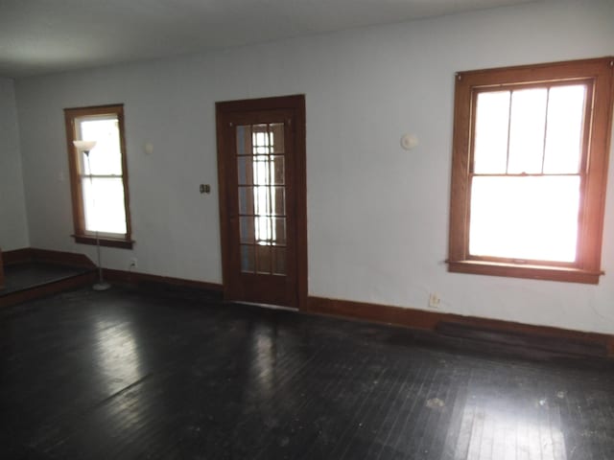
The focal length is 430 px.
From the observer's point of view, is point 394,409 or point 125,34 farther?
point 125,34

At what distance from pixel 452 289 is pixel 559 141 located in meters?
1.45

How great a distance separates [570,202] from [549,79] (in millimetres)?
956

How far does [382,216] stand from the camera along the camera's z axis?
3.92m

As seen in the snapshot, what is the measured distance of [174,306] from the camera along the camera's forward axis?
4691 mm

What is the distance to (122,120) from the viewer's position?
5.22m

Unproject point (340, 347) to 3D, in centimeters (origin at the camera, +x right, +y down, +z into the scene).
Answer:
(28, 98, 355)

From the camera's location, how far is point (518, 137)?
339cm

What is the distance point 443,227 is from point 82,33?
369 centimetres

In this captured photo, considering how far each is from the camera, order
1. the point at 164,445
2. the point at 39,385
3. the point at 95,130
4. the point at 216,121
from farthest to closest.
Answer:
the point at 95,130, the point at 216,121, the point at 39,385, the point at 164,445

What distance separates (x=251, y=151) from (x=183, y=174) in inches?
37.8

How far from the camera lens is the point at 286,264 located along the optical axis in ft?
14.6

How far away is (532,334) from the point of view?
345 cm

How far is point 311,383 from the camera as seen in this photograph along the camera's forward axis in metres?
2.96

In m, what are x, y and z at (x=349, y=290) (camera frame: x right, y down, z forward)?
(0.42, 0.60, 4.17)

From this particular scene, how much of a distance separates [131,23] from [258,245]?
2.37 m

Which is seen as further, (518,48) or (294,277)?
(294,277)

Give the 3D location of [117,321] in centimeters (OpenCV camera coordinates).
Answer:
(-188, 91, 424)

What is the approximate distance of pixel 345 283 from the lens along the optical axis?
4.18 m

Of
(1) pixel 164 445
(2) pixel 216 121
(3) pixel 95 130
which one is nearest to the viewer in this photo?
(1) pixel 164 445

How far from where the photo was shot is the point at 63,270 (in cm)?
567

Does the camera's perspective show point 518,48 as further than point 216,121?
No

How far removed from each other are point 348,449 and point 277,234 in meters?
2.53
